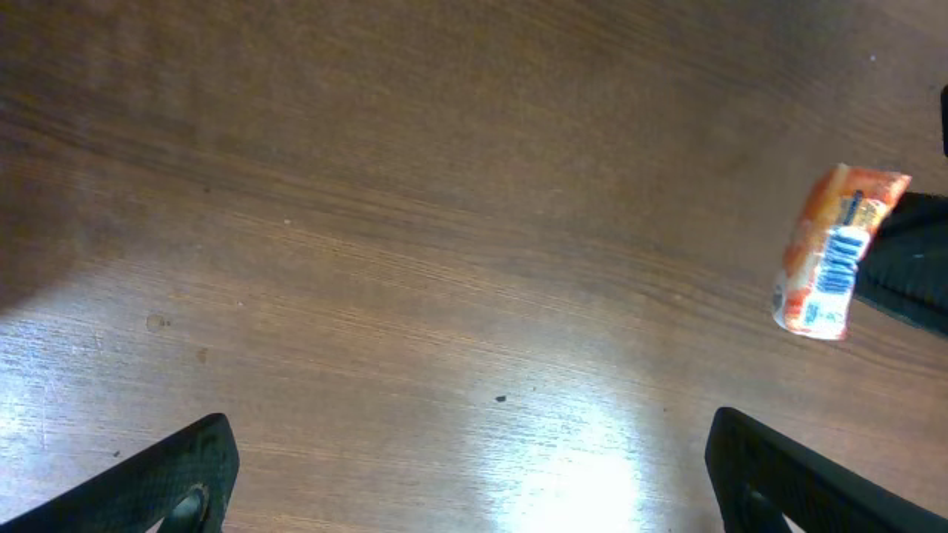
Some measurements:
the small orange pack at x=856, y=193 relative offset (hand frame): Right by 6 in; up by 0 in; forward by 5 in.
